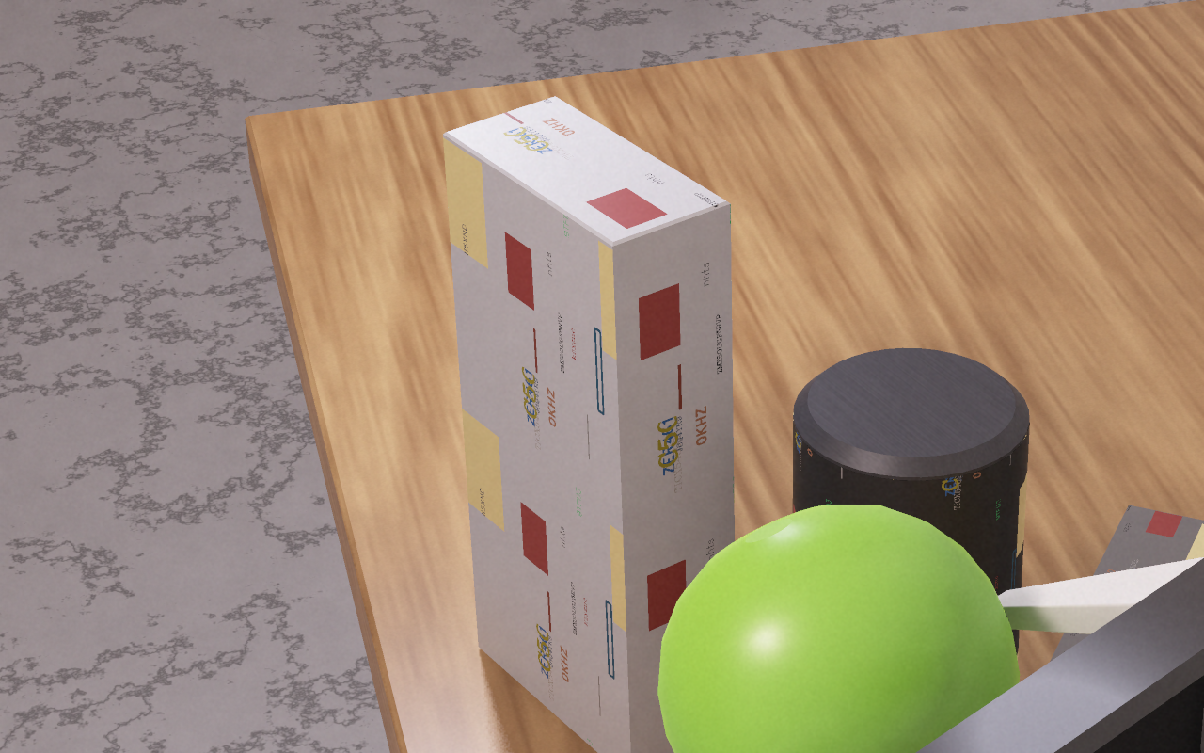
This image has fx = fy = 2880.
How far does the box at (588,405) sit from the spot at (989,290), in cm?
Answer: Just about 33.9 cm.
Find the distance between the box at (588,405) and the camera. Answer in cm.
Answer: The camera is 80.2 cm from the box at (588,405).
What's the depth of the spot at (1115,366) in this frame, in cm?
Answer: I'd say 105.2 cm.
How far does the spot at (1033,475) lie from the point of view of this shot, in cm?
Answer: 99.2 cm or so.
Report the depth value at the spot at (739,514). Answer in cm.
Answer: 97.8 cm.
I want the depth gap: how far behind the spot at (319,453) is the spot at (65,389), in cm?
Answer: Around 146.1 cm deeper.
